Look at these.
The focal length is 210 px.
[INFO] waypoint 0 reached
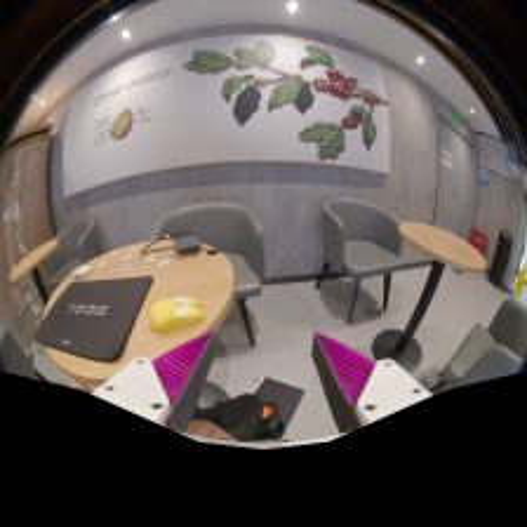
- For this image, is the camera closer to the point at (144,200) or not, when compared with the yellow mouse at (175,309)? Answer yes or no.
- No
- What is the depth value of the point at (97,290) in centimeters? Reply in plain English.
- Along the camera's viewing axis, the point at (97,290) is 36.5 centimeters out.
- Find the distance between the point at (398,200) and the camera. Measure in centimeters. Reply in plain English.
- The range from the camera to the point at (398,200) is 162.7 centimeters.
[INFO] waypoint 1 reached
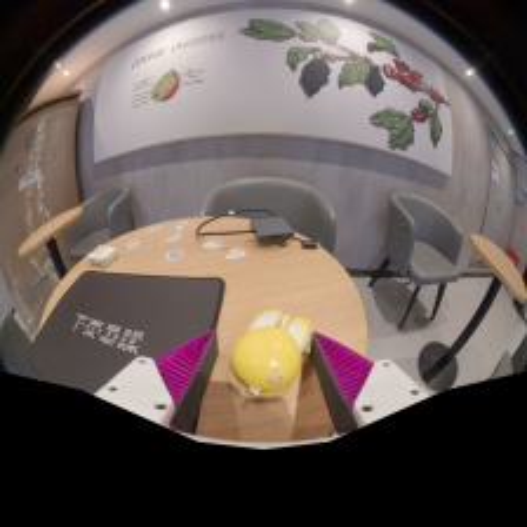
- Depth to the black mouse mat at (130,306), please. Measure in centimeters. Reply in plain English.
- Measured from the camera, the black mouse mat at (130,306) is 22.8 centimeters away.
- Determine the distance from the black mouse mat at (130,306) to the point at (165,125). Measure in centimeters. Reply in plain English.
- The direct distance between the black mouse mat at (130,306) and the point at (165,125) works out to 135.8 centimeters.
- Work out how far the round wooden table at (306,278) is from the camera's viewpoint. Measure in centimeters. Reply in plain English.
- From the viewpoint of this photo, the round wooden table at (306,278) is 30.0 centimeters away.
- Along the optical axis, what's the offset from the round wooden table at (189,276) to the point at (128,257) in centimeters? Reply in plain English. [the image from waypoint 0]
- Measured from the camera, the point at (128,257) sits behind the round wooden table at (189,276) by 8.7 centimeters.
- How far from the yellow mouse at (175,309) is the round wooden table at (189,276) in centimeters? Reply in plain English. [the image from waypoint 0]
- Measured point to point, the round wooden table at (189,276) and the yellow mouse at (175,309) are 15.8 centimeters apart.
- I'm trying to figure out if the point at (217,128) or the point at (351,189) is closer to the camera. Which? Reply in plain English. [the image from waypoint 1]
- Between the point at (351,189) and the point at (217,128), the nearer to the camera turns out to be the point at (217,128).
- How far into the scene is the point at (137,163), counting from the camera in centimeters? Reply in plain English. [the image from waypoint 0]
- The distance between the lens and the point at (137,163) is 117.9 centimeters.
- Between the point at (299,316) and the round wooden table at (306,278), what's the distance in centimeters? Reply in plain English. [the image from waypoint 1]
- distance from the point at (299,316) to the round wooden table at (306,278) is roughly 7.8 centimeters
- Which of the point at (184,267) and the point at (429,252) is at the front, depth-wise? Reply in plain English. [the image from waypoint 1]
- From the camera's viewpoint, the closer of the point at (184,267) and the point at (429,252) is the point at (184,267).
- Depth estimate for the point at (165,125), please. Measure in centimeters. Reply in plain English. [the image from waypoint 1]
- The point at (165,125) appears at a camera distance of 103.4 centimeters.
